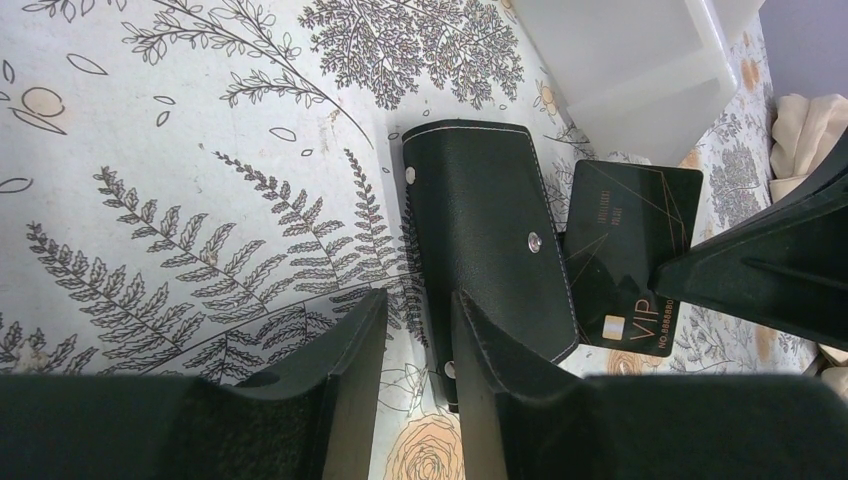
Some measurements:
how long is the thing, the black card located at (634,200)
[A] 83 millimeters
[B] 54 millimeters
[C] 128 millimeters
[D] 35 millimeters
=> [A] 83 millimeters
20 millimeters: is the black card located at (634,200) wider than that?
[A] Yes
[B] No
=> [A] Yes
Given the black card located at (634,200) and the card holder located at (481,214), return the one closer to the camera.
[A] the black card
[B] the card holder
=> [B] the card holder
